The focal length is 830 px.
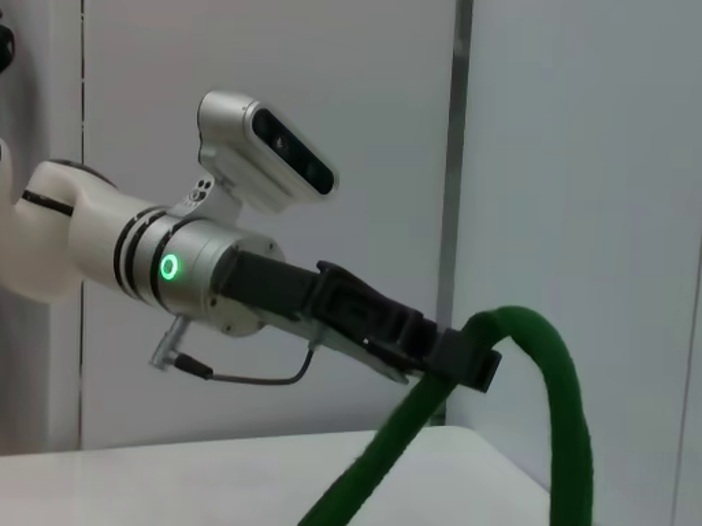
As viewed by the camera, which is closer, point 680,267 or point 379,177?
point 680,267

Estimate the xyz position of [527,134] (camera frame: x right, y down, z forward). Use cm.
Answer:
(17.2, -12.5, 80.4)

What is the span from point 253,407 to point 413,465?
0.18m

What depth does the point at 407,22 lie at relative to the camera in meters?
0.90

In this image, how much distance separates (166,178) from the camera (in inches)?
32.20

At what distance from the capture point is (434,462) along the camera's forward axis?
2.591ft

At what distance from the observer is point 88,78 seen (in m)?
0.78

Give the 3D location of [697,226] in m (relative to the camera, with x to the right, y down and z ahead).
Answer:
(0.247, -0.026, 0.589)

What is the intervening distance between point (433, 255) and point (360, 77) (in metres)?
0.22

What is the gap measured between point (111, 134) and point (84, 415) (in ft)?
0.87

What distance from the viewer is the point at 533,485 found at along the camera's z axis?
742mm

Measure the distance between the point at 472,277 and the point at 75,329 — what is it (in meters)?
0.41

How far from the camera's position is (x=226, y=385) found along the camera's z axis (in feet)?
2.77

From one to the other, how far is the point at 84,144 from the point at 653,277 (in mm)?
518

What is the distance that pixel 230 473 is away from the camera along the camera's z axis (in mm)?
754

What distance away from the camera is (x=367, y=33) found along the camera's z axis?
2.879 ft

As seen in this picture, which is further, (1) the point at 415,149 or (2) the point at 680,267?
(1) the point at 415,149

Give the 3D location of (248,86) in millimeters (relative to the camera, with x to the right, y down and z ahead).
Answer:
(-103, -176, 834)

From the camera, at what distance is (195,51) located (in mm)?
810

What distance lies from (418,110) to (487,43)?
4.04 inches
